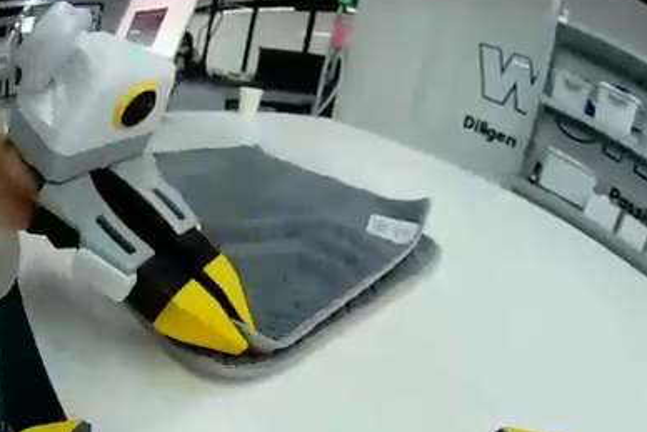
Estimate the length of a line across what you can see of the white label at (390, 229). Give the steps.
Physical size ≈ 5.4 cm
Opposite edges: (367, 224), (416, 235)
Size in pixels = √((416 − 367)² + (235 − 224)²) = 50 px
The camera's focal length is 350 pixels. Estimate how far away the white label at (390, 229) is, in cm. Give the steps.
Depth = focal length × physical size ÷ size in pixels = 350 × 5.4 ÷ 50 = 37.8 cm
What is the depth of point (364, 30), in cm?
246.5
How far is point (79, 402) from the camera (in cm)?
14.8
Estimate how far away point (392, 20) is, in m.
2.307
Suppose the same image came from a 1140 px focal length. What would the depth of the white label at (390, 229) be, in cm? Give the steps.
Depth = focal length × physical size ÷ size in pixels = 1140 × 5.4 ÷ 50 = 123.1 cm
